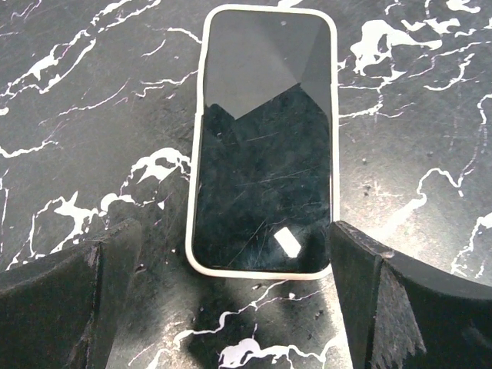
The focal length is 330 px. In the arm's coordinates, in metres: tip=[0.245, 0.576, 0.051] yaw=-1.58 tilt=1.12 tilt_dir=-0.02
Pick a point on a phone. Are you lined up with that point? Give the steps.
Phone: at (264, 192)
Going straight down, the gripper lands at: (234, 234)
Offset right in the image ≈ 0.017 m
Offset up in the image ≈ 0.022 m
Image right, in the arm's axes = (cos(yaw), sin(yaw)) = (cos(-1.58), sin(-1.58)) = (-0.009, -1.000)
Image up, in the arm's axes = (-sin(yaw), cos(yaw)) = (1.000, -0.009)
Move = offset right · image right + offset up · image up = 0.017 · (-0.009, -1.000) + 0.022 · (1.000, -0.009) = (0.022, -0.017) m
New position = tip + move = (0.245, 0.576) + (0.022, -0.017) = (0.267, 0.559) m
Length of the move = √(0.022² + (-0.017)²) = 0.028 m
Lined up (within 0.02 m)? 0.028 ≥ 0.02, so no
